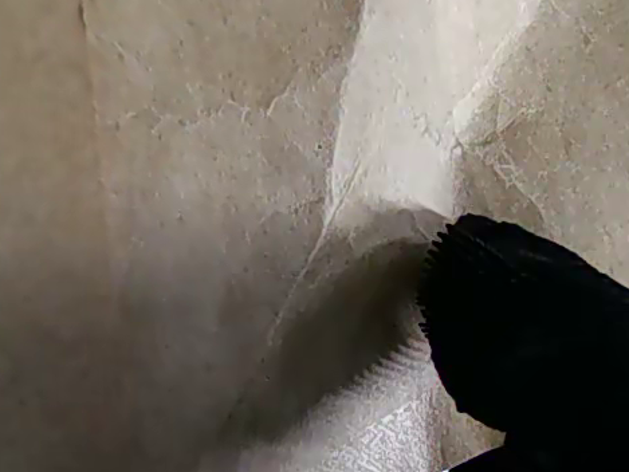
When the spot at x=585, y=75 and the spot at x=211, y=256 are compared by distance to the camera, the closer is the spot at x=211, y=256.
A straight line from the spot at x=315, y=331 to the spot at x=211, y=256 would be 1.8 centimeters long.
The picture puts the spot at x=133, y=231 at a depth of 8.3 centimeters.
